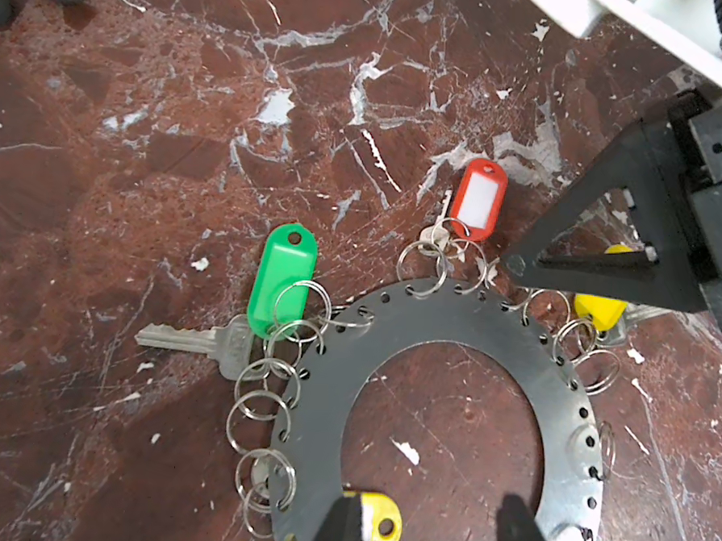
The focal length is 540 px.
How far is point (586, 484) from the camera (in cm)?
23.1
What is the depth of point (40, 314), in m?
0.21
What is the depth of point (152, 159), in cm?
24.0
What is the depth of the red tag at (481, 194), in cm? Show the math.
True size ≈ 4.0 cm
Edge pixels: (465, 237), (494, 162)
Apparent size = √((494 − 465)² + (237 − 162)²) = 80 px
Depth = focal length × true size ÷ apparent size = 540 × 4.0 ÷ 80 = 27.0 cm
